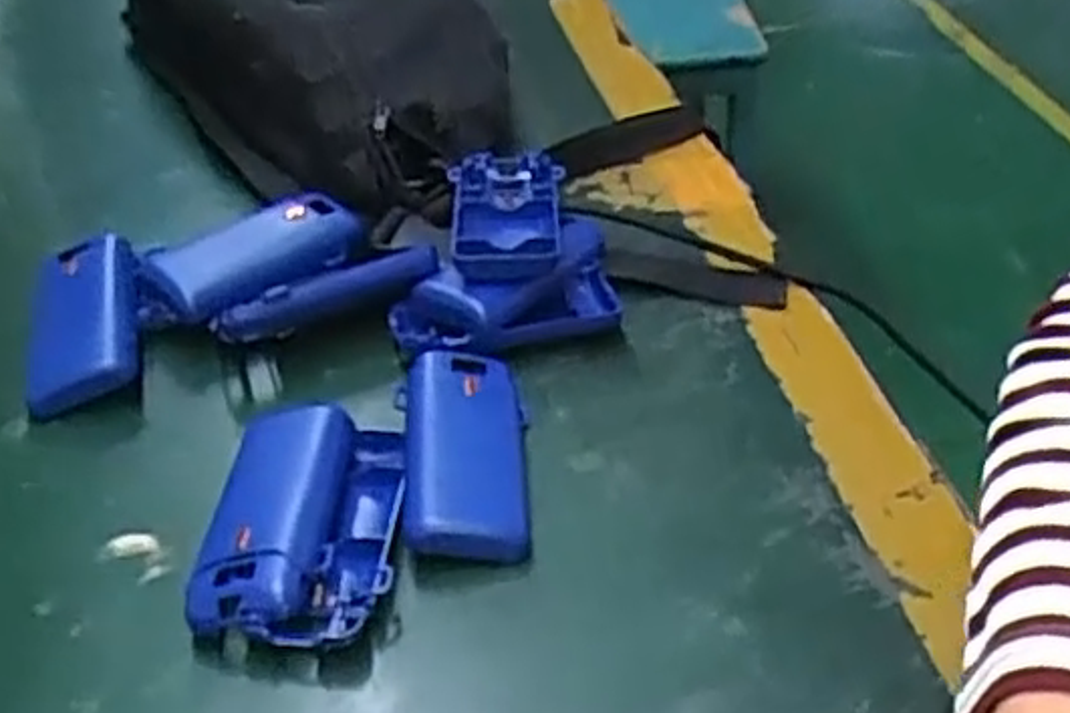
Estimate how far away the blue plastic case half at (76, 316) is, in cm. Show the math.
Opposite edges: (83, 241), (82, 407)
Actual size ~ 6.8 cm
Apparent size = sqrt((83 - 82)**2 + (407 - 241)**2) = 166 px
Focal length ~ 1160 px
Distance = focal length * actual size / apparent size = 1160 * 6.8 / 166 = 47.5 cm
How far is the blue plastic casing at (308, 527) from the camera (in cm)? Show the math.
Opposite edges: (302, 406), (302, 652)
Actual size ~ 8.5 cm
Apparent size = 652 - 406 = 246 px
Distance = focal length * actual size / apparent size = 1160 * 8.5 / 246 = 40.1 cm
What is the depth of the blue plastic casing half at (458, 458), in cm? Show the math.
Opposite edges: (465, 353), (464, 560)
Actual size ~ 7.6 cm
Apparent size = sqrt((465 - 464)**2 + (560 - 353)**2) = 207 px
Distance = focal length * actual size / apparent size = 1160 * 7.6 / 207 = 42.6 cm
